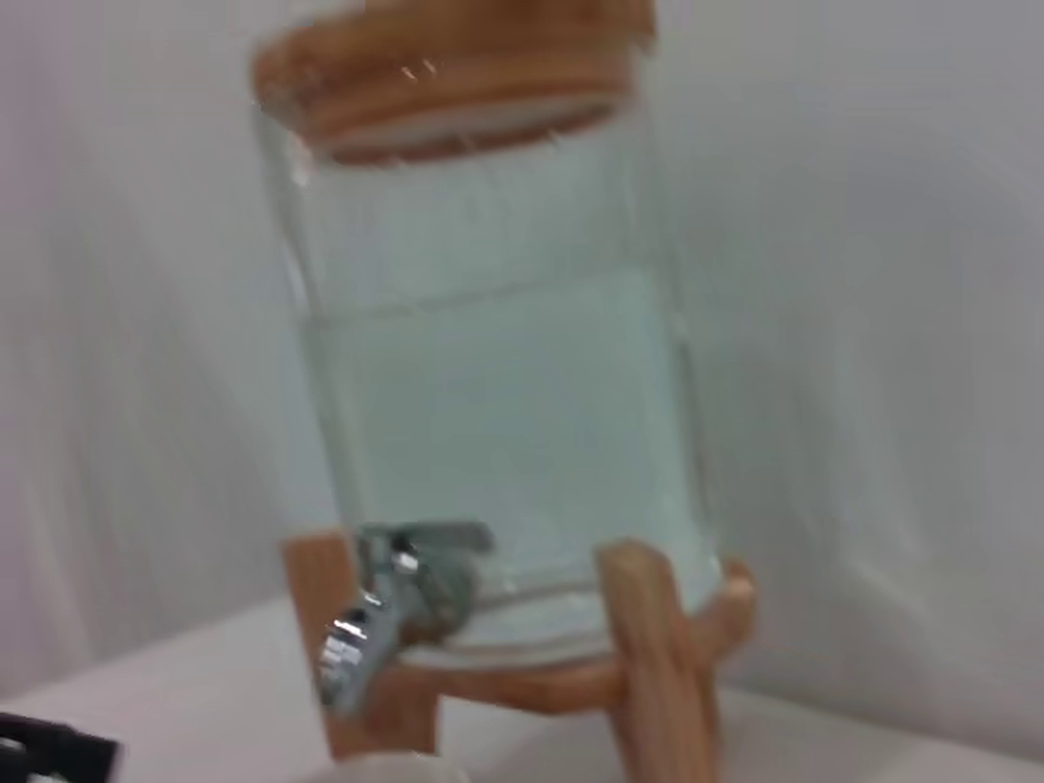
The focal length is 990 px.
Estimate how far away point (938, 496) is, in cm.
44.0
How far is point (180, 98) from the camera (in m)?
0.719
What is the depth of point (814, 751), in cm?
48.5
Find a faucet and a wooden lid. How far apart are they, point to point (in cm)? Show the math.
Faucet: pixel (418, 563), depth ≈ 34.1 cm
Wooden lid: pixel (418, 80), depth ≈ 30.4 cm
Offset in the image plane ≈ 15.4 cm
Depth offset = 34.1 - 30.4 = 3.7 cm
Total distance = sqrt(offset in the image plane^2 + depth offset^2) = sqrt(15.4^2 + 3.7^2) = 15.8 cm
